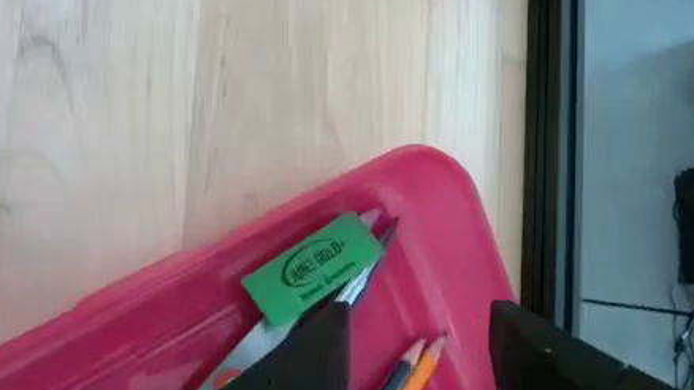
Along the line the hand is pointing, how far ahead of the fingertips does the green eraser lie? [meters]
0.053 m.
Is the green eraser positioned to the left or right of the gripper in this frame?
Left.
